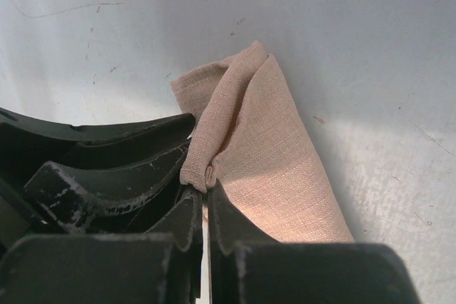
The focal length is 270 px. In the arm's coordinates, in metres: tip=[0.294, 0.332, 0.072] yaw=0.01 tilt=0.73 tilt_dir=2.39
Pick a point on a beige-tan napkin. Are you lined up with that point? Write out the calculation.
Beige-tan napkin: pixel (252, 149)
Going straight down, the gripper lands at: (251, 147)
Error right in the picture ≈ 0.013 m
Error up in the picture ≈ 0.012 m
Picture right, in the arm's axes = (cos(yaw), sin(yaw)) = (cos(0.01), sin(0.01)) = (1.000, 0.010)
Picture up, in the arm's axes = (-sin(yaw), cos(yaw)) = (-0.010, 1.000)
Move = error right × picture right + error up × picture up = 0.013 × (1.000, 0.010) + 0.012 × (-0.010, 1.000) = (0.013, 0.012) m
Goal = tip + move = (0.294, 0.332) + (0.013, 0.012) = (0.307, 0.344) m
Distance to move = √(0.013² + 0.012²) = 0.018 m
Lined up (within 0.02 m)? 0.018 < 0.02, so yes
